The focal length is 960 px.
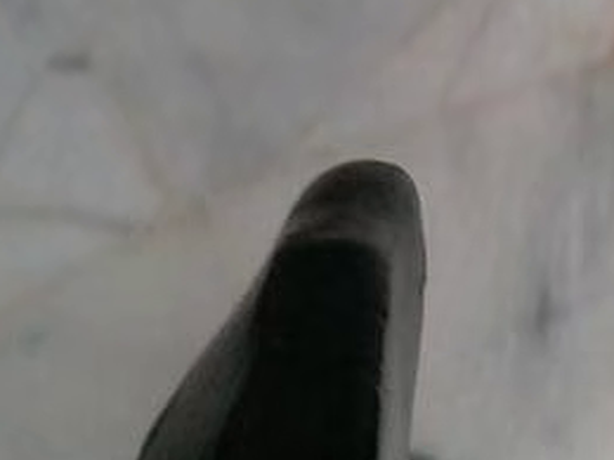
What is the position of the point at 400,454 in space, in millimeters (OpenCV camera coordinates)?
(7, 16, 69)

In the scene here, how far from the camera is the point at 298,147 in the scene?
0.748 metres

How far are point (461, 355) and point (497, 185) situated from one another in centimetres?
12.7

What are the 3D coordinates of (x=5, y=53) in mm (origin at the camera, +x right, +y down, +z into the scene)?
(-253, -152, 844)

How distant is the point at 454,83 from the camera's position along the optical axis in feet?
2.383

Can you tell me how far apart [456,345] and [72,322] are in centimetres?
29.4

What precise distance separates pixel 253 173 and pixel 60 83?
0.632 feet

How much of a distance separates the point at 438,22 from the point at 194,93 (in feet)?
0.665

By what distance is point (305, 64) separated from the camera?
0.761m

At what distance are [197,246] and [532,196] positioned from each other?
10.11 inches

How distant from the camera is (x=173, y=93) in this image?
30.97 inches

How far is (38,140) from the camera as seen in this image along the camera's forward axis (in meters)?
0.813

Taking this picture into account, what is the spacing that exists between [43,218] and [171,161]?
0.111 m

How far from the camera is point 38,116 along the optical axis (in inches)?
32.23

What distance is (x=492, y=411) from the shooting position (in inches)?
26.76

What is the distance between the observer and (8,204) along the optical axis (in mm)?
807

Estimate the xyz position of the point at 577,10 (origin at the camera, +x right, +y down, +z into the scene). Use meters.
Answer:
(0.209, -0.169, 0.712)

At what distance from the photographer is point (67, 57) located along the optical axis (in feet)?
2.705
